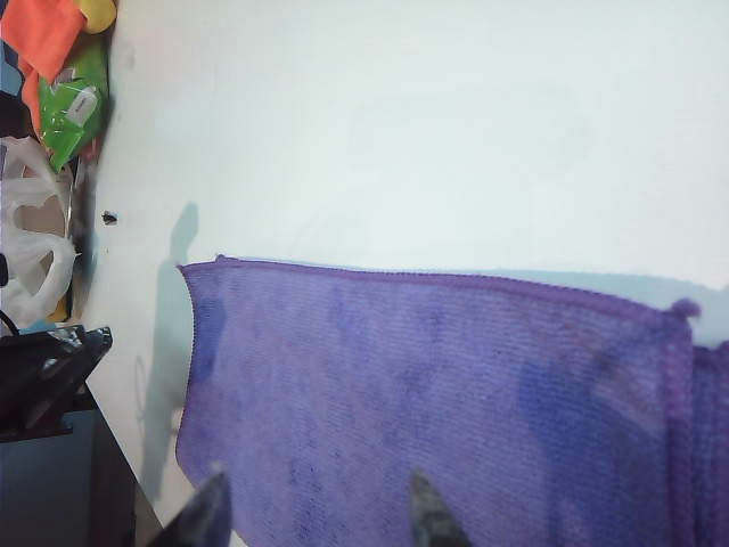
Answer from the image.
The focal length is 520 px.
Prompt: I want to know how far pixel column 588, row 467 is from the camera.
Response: approx. 13.2cm

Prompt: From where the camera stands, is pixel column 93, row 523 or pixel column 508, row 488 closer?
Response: pixel column 508, row 488

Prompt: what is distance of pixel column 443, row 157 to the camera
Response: approx. 18.5cm

